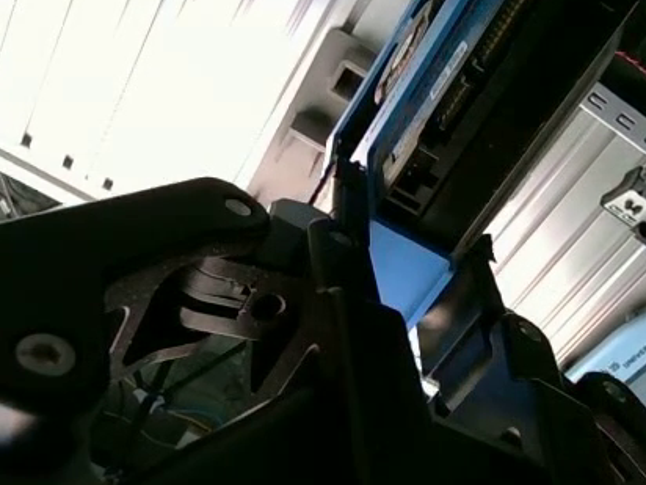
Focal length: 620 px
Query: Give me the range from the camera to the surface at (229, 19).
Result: 513 millimeters.
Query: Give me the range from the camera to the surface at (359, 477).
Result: 67 millimeters.
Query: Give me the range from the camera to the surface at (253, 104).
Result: 544 millimeters.
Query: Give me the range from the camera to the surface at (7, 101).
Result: 562 millimeters.
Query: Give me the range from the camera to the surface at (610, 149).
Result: 533 millimeters.
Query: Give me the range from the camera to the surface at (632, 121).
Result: 350 millimeters.
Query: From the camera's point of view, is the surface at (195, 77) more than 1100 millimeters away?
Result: No.
